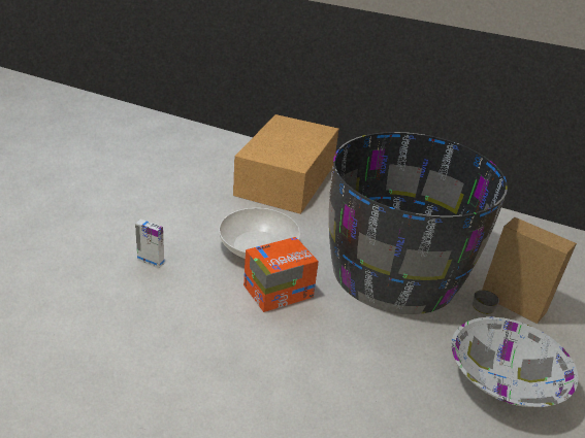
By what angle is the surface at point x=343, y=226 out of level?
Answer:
~86 degrees
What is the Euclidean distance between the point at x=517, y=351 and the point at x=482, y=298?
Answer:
~4.5 inches
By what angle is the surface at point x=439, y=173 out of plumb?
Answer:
~4 degrees
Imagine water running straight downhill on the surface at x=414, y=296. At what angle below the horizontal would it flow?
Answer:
~78 degrees
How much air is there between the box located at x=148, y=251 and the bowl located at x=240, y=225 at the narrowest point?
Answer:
~3.4 inches
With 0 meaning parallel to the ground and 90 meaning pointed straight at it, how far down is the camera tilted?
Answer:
~34 degrees
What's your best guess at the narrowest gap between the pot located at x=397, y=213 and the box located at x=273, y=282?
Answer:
~1.4 inches
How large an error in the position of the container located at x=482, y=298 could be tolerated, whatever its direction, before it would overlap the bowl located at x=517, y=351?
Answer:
~2.1 inches
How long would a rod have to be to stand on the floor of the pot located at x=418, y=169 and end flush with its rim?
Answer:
~6.8 inches
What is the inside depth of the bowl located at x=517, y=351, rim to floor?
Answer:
~1.4 inches
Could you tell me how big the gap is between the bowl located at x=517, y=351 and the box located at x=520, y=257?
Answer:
~2.4 inches
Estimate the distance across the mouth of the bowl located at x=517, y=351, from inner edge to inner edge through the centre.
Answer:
~5.2 inches
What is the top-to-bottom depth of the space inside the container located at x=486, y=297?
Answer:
~0.5 inches
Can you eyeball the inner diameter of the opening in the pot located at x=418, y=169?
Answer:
~8.7 inches
